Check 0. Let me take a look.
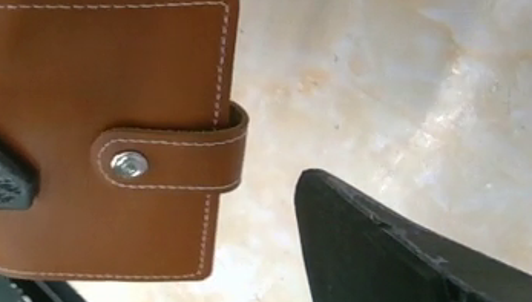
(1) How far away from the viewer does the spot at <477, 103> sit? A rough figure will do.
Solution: 28 cm
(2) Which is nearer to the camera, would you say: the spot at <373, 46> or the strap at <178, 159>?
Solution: the strap at <178, 159>
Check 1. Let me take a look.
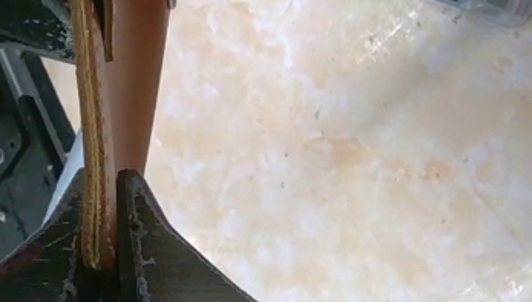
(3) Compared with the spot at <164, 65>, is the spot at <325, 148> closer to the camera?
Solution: yes
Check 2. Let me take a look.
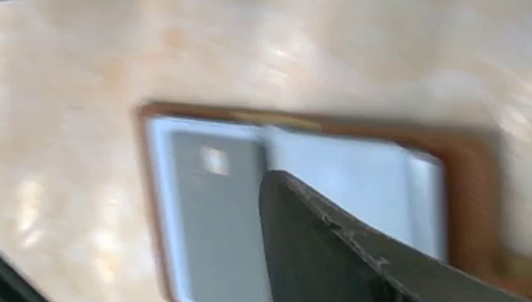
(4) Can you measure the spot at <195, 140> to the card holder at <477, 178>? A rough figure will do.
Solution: 11 cm
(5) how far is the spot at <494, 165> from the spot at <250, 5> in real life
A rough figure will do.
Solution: 10 cm
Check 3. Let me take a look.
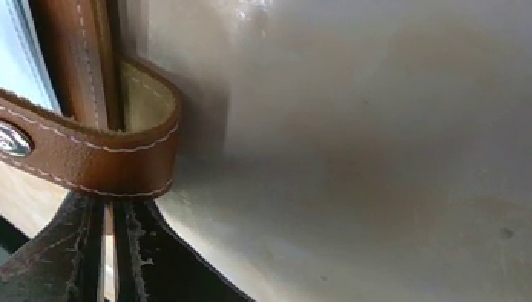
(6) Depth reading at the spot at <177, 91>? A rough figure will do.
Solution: 11 cm
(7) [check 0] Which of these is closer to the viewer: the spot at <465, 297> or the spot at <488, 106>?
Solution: the spot at <465, 297>
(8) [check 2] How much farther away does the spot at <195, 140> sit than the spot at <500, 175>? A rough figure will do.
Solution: 6 cm
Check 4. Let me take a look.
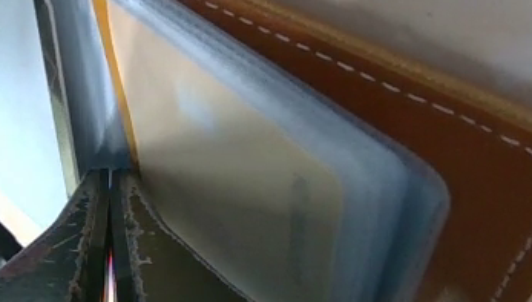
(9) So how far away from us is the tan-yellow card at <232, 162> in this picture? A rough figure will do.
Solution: 11 cm
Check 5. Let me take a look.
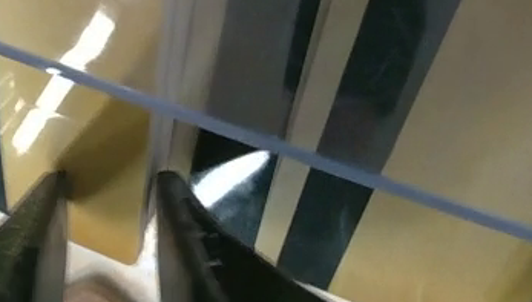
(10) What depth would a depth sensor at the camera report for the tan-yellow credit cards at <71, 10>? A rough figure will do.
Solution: 11 cm
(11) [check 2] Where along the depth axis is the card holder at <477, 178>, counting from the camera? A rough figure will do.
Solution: 23 cm
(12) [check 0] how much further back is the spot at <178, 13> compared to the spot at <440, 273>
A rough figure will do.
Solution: 5 cm
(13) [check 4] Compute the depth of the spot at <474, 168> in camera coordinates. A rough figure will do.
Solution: 9 cm
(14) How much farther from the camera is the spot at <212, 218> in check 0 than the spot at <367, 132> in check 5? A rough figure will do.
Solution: 7 cm
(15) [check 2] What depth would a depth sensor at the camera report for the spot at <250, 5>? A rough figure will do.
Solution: 26 cm
